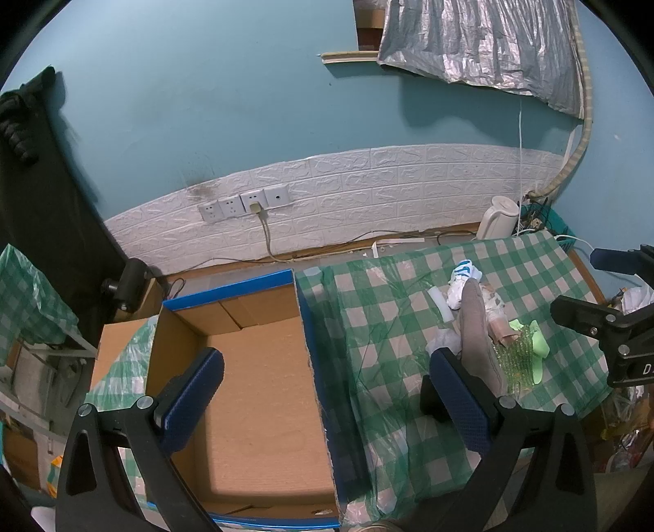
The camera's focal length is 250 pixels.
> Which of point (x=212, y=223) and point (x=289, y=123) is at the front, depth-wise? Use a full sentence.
Checking point (x=212, y=223) against point (x=289, y=123), the one with less depth is point (x=289, y=123).
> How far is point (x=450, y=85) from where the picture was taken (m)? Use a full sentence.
Point (x=450, y=85) sits 0.53 meters from the camera.
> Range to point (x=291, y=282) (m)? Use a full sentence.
Point (x=291, y=282) has a depth from the camera of 0.34 meters.
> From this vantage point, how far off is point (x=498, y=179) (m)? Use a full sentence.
Point (x=498, y=179) sits 0.80 meters from the camera.
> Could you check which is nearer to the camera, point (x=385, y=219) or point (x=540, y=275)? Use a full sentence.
Comparing point (x=385, y=219) and point (x=540, y=275), the smaller distance from the camera belongs to point (x=540, y=275).
